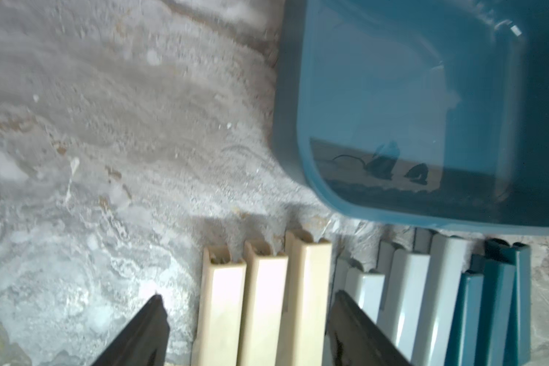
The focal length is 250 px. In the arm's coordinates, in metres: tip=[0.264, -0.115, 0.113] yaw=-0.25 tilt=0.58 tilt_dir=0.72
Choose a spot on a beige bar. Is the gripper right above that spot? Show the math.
Beige bar: at (215, 349)
Going straight down, the gripper lands at: (204, 230)
Offset right in the image ≈ 0.002 m
Offset up in the image ≈ -0.067 m
Image right, in the arm's axes = (cos(yaw), sin(yaw)) = (cos(-0.25), sin(-0.25)) = (0.969, -0.247)
Image up, in the arm's axes = (-sin(yaw), cos(yaw)) = (0.247, 0.969)
Move = offset right × image right + offset up × image up = 0.002 × (0.969, -0.247) + (-0.067) × (0.247, 0.969) = (-0.015, -0.065) m
New position = tip + move = (0.264, -0.115) + (-0.015, -0.065) = (0.249, -0.180) m
Length of the move = √((-0.015)² + (-0.065)²) = 0.067 m
Lined up (within 0.02 m)? 0.067 ≥ 0.02, so no
